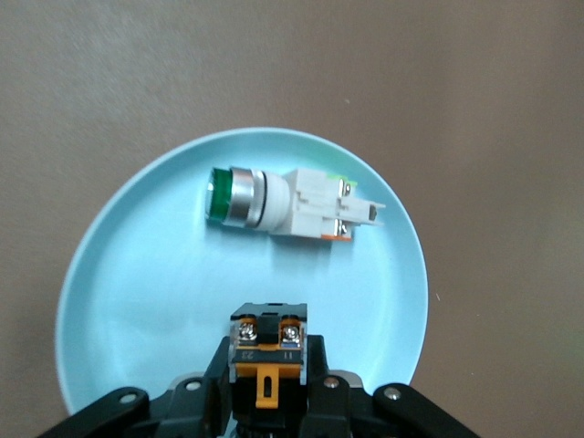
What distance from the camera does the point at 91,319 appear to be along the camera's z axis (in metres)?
0.153

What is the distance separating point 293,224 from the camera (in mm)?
156

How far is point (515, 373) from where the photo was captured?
0.852ft

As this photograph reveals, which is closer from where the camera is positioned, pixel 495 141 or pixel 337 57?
pixel 337 57

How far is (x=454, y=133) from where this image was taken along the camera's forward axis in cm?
23.4

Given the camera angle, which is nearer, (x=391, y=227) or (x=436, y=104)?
(x=391, y=227)

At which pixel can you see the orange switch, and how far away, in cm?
(268, 351), 12.4 cm

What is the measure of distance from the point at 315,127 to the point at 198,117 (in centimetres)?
6.3

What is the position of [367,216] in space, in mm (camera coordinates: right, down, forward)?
(34, -3, 168)

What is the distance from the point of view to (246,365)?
122 mm

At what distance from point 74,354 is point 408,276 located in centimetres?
17.2

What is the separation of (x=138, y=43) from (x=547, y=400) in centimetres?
36.5

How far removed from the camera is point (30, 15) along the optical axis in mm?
147

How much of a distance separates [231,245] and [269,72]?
0.093 metres

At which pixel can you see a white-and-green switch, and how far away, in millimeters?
[287, 203], 160 millimeters

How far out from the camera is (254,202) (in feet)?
0.508

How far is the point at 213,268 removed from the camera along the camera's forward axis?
0.174 metres

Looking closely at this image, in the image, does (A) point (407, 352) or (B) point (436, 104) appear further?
(B) point (436, 104)

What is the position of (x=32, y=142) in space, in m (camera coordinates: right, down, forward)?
(-0.110, -0.034, 0.147)
